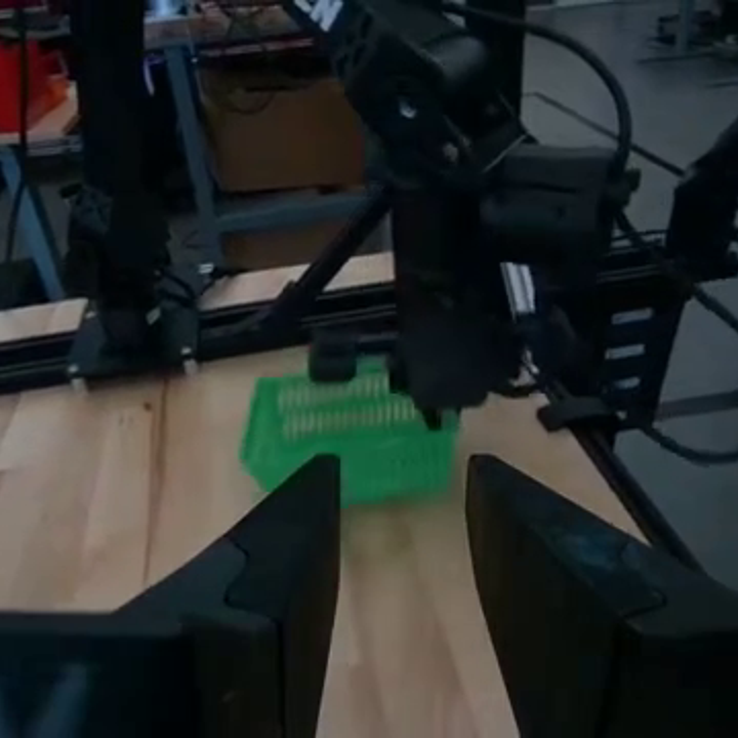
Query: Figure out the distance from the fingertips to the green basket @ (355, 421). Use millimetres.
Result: 366
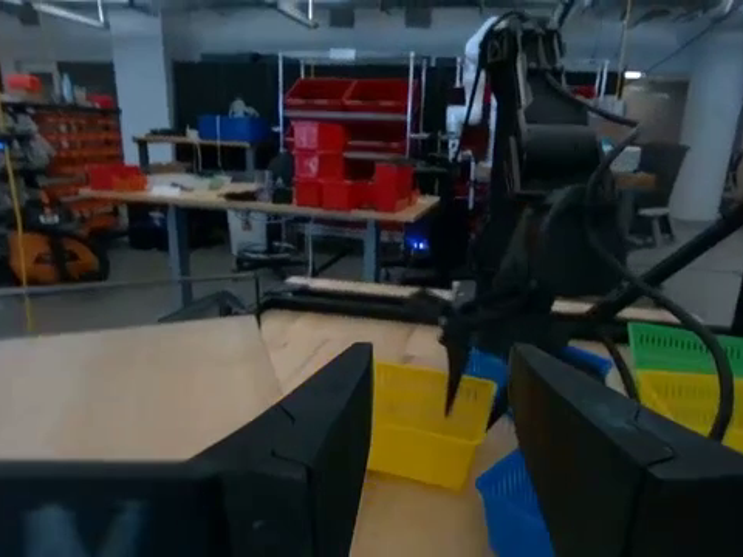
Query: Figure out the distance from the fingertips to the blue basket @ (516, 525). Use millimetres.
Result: 271
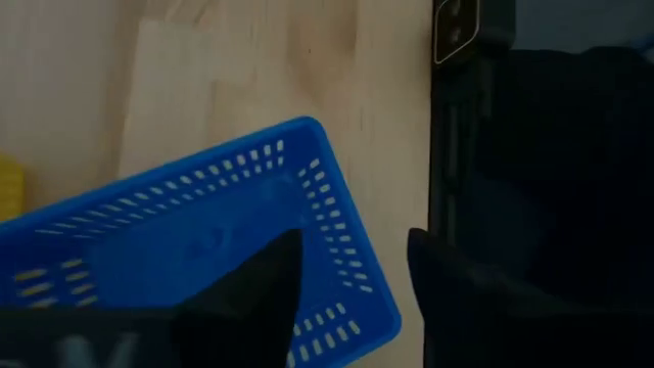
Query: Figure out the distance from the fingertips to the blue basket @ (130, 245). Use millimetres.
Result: 150
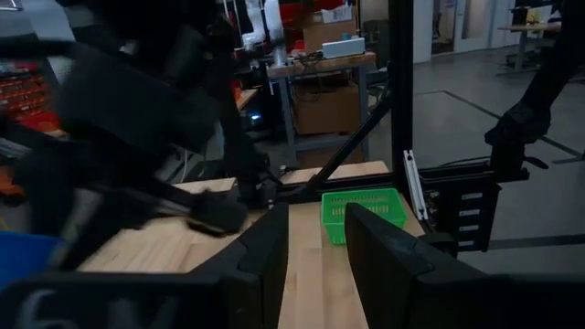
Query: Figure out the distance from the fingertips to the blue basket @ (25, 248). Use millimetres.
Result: 157
